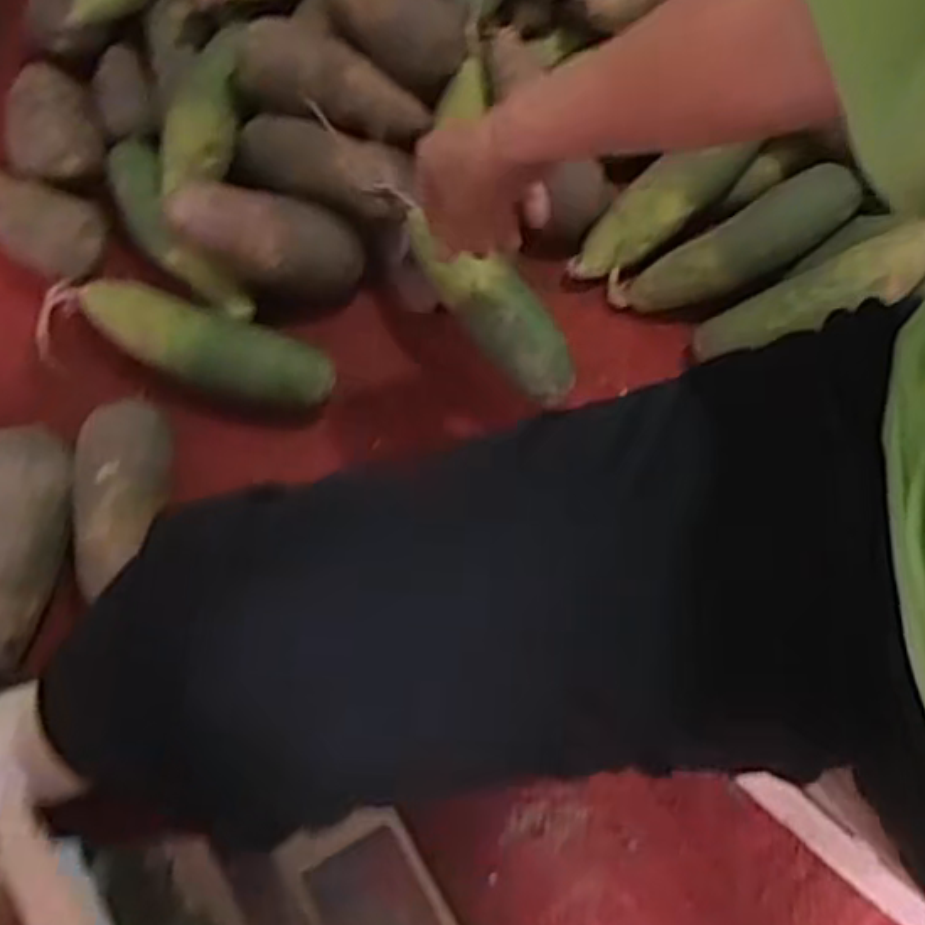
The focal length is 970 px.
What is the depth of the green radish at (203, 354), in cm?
74.3
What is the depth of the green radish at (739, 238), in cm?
79.0
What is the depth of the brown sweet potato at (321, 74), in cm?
79.0
